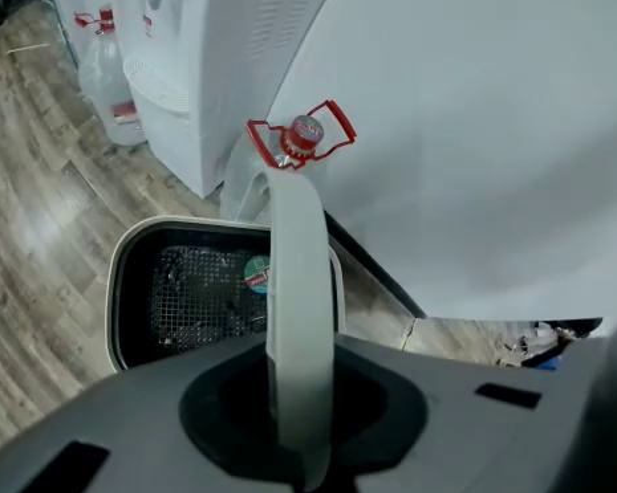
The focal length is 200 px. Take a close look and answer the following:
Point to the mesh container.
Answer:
[189, 289]

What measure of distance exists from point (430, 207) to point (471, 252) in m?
0.216

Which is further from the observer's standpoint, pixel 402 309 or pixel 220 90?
pixel 402 309

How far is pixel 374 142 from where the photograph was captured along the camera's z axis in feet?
1.524

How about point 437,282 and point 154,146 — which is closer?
point 154,146

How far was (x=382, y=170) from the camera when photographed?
1.711 feet

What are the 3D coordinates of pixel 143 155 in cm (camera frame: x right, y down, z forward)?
(-65.3, -35.6, 60.5)

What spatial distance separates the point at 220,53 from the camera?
0.654 ft

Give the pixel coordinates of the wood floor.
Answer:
(15, 199)

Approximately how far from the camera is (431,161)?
41.7 centimetres

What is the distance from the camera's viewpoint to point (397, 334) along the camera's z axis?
109.0cm

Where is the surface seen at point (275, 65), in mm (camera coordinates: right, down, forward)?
(-67, -395, 336)

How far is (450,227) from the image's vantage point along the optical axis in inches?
20.95

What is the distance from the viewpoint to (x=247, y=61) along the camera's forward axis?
258 millimetres

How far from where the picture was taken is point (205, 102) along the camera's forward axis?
0.270 m

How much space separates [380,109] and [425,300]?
2.975 feet

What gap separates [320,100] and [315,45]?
5.34 inches

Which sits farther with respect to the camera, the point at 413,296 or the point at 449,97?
the point at 413,296

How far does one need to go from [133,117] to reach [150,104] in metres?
0.247
